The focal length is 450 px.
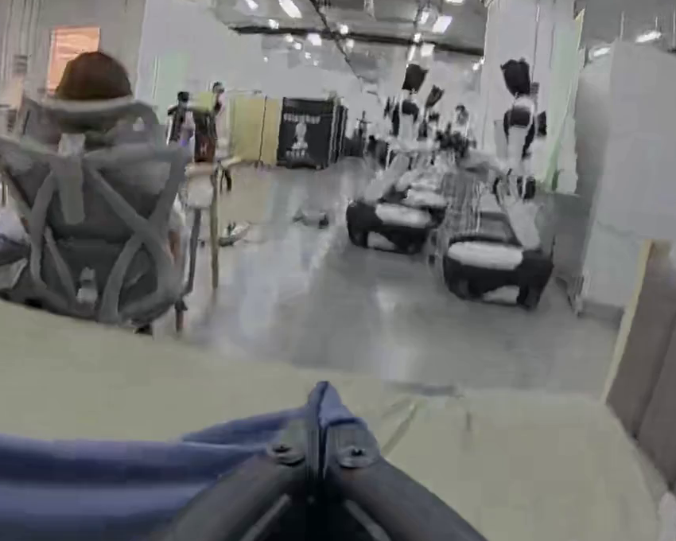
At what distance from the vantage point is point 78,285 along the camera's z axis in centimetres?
112.0

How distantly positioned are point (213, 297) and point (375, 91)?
5.836 meters

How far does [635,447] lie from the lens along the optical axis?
0.739m

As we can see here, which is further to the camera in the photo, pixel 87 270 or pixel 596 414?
pixel 87 270

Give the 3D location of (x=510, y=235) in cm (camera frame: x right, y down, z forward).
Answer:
(119.1, -22.3, 296.8)

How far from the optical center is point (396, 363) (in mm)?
2004

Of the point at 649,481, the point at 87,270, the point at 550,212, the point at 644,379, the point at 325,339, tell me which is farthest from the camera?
the point at 550,212

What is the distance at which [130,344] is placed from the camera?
95.7 cm

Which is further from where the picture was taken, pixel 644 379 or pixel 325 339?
pixel 325 339

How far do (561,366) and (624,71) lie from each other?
1841mm

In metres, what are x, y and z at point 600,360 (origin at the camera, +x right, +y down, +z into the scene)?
(1.364, 0.497, 2.099)

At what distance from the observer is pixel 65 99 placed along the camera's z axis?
871 millimetres

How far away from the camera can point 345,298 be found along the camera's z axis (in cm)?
267.8

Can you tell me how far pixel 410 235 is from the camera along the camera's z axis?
11.863ft

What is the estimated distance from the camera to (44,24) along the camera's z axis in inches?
225.63

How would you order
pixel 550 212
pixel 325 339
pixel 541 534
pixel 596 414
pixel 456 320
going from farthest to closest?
1. pixel 550 212
2. pixel 456 320
3. pixel 325 339
4. pixel 596 414
5. pixel 541 534

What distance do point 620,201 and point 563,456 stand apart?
2397mm

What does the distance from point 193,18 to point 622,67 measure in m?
6.796

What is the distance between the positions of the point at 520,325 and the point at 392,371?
3.269 ft

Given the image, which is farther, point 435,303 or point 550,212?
point 550,212

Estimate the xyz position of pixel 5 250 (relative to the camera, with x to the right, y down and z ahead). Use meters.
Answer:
(-1.307, -0.050, 1.469)

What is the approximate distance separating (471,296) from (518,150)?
37.72 inches

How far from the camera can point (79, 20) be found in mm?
5728
